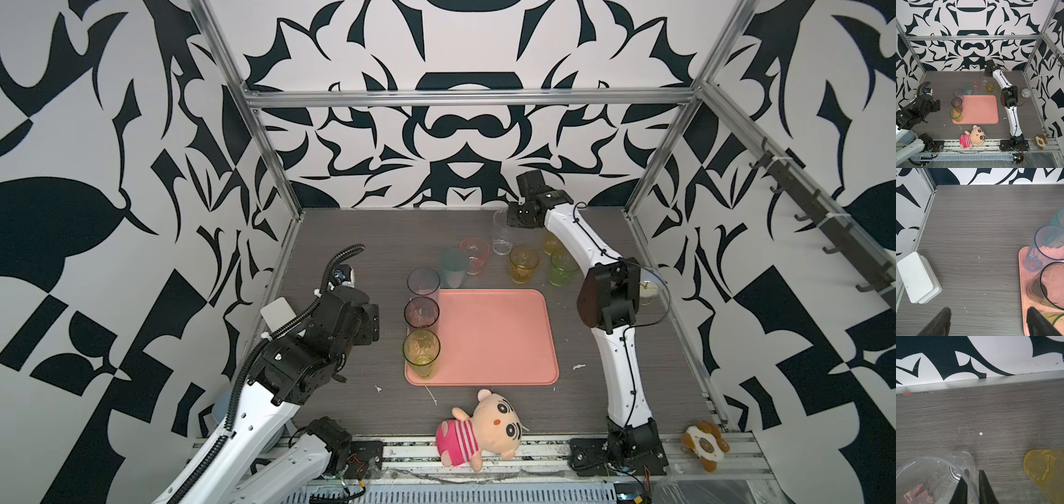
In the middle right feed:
Question: How far off is the small white box at (919,277) from the hand's fingertips, in metres? Round it.
Answer: 0.28 m.

